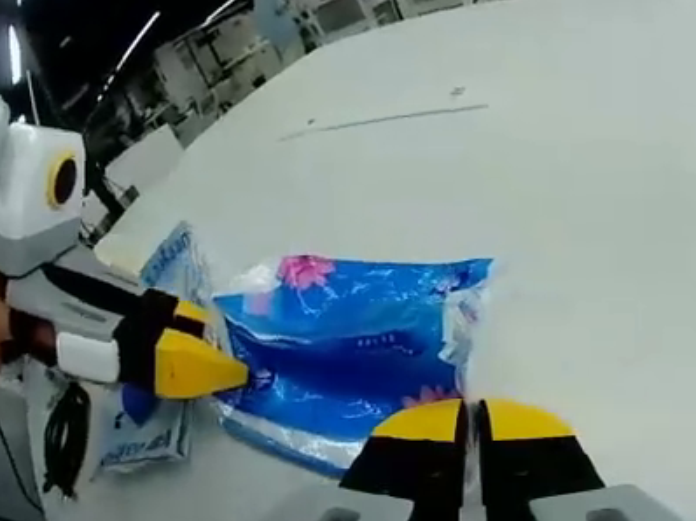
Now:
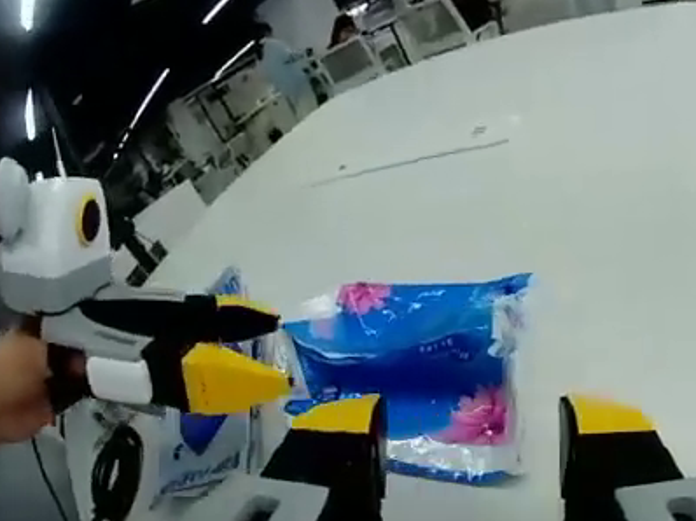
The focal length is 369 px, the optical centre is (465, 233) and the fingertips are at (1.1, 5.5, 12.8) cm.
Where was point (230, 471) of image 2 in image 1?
[164, 450]
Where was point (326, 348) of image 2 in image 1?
[256, 327]
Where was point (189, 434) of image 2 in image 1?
[129, 403]
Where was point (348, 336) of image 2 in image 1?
[285, 314]
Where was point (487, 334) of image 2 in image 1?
[436, 336]
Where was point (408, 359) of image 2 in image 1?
[346, 350]
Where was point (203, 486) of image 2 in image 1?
[139, 462]
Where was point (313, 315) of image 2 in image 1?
[249, 289]
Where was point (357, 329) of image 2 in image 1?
[295, 306]
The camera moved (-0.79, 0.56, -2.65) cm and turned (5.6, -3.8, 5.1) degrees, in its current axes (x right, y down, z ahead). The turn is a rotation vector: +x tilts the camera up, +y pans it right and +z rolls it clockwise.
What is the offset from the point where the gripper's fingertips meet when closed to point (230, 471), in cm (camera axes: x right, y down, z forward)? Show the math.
In image 1: (164, 450)
Lens distortion: too large to triangulate
Depth ~ 14.1 cm
Right of the camera ~ -13.0 cm
Down from the camera ~ 13.3 cm
From the fingertips = (right, down, depth) - fingertips = (-13.0, 13.3, 14.1) - (1.1, 5.5, 12.8) = (-14.1, 7.8, 1.3) cm
Would the fingertips close on that exact spot? no
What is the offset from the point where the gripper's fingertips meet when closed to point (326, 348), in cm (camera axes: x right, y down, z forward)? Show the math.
In image 1: (256, 327)
Lens distortion: too large to triangulate
Depth ~ 17.4 cm
Right of the camera ~ -7.2 cm
Down from the camera ~ 6.0 cm
From the fingertips = (right, down, depth) - fingertips = (-7.2, 6.0, 17.4) - (1.1, 5.5, 12.8) = (-8.3, 0.5, 4.6) cm
Would the fingertips close on that exact spot? no
